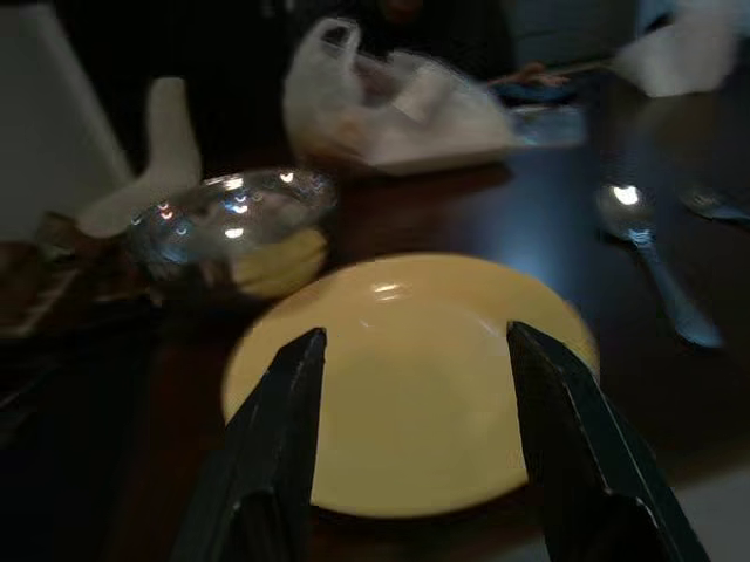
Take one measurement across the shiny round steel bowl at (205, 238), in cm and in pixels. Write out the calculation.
Physical size ≈ 15.3 cm
Edges: (130, 245), (330, 229)
Apparent size = √((330 − 130)² + (245 − 229)²) = 201 px
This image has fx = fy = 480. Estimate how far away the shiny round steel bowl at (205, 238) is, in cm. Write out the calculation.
Distance = focal length × physical size / apparent size = 480 × 15.3 / 201 = 36.5 cm
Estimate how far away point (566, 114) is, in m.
0.67
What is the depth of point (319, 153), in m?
0.55
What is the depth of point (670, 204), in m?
0.41
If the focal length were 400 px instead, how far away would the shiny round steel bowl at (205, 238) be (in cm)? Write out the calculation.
Distance = focal length × physical size / apparent size = 400 × 15.3 / 201 = 30.4 cm
